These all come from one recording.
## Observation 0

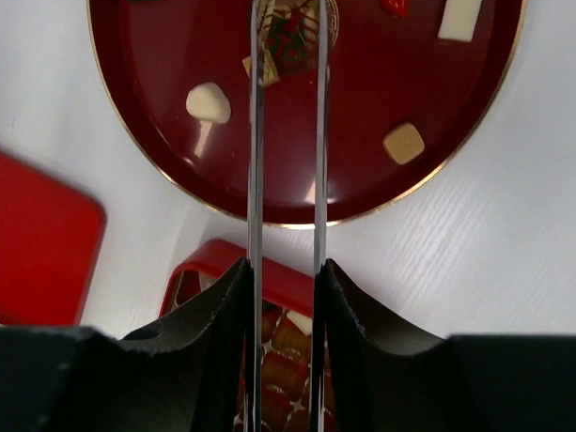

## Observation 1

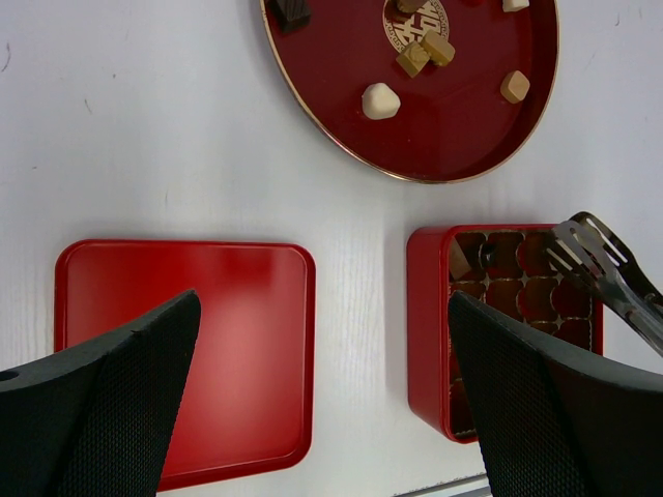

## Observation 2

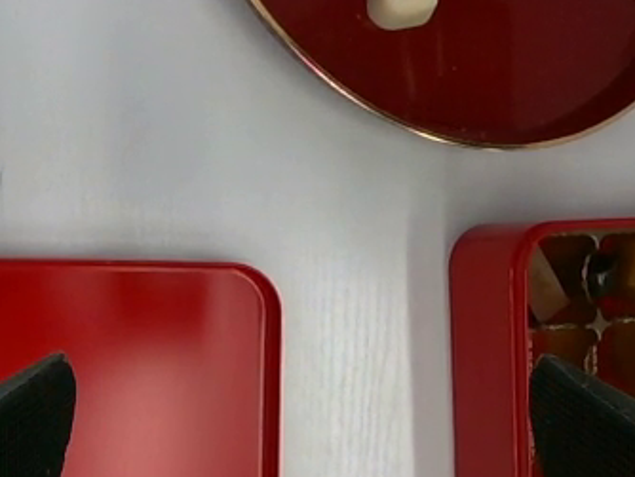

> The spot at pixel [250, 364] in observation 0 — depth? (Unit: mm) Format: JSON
{"estimate_mm": 113}
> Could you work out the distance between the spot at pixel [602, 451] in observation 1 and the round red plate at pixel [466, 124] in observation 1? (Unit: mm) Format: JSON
{"estimate_mm": 369}
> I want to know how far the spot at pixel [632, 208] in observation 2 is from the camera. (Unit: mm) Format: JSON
{"estimate_mm": 414}
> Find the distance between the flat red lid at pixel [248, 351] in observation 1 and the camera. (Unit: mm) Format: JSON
{"estimate_mm": 326}
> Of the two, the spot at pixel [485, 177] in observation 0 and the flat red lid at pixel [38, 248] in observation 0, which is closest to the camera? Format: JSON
{"estimate": "spot at pixel [485, 177] in observation 0"}
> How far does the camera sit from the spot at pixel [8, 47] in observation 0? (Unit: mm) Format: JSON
{"estimate_mm": 319}
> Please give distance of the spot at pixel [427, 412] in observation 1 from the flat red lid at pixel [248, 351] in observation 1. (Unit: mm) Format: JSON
{"estimate_mm": 164}
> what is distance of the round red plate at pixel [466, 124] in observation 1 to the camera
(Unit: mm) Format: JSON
{"estimate_mm": 391}
